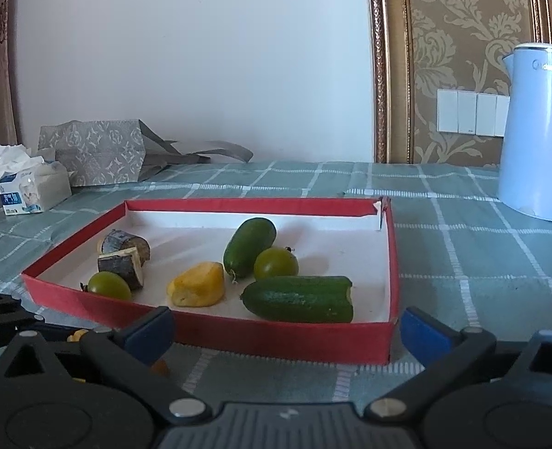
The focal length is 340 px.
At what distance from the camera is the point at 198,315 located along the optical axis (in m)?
0.197

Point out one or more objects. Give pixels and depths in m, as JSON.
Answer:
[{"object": "blue kettle", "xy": [551, 137], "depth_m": 0.323}]

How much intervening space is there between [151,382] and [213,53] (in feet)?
2.780

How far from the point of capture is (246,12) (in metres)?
0.708

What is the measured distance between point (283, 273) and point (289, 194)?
238mm

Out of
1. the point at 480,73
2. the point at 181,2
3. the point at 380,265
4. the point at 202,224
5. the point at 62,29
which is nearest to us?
the point at 380,265

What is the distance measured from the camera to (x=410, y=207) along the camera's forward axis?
414 mm

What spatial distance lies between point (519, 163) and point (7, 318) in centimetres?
55.4

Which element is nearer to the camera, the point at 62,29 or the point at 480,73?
the point at 480,73

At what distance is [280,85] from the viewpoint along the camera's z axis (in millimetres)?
761

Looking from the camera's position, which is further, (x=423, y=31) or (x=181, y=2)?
(x=181, y=2)

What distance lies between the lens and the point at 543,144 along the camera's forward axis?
0.333 m

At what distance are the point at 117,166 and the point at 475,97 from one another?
2.351ft

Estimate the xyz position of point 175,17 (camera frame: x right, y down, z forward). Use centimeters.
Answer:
(-26.6, -53.8, 74.8)

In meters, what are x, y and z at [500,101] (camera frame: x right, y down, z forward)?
(0.462, -0.255, 0.567)

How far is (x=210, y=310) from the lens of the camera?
0.823 feet

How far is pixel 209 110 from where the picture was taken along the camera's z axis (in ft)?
2.710

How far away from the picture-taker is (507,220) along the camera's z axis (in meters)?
0.355
